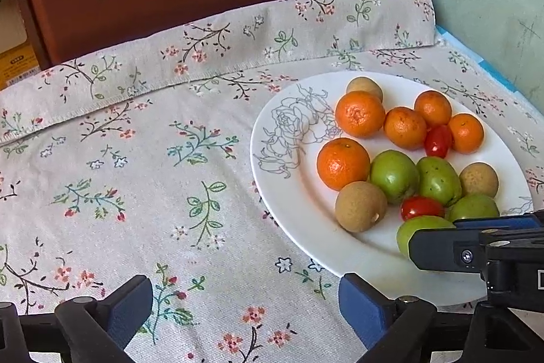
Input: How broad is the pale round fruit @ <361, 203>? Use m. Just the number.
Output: 0.029
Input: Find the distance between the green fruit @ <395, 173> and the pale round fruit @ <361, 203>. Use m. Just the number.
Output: 0.033
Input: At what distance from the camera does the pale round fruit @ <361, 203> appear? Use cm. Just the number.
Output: 18.9
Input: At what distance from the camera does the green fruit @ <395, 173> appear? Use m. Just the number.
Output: 0.203
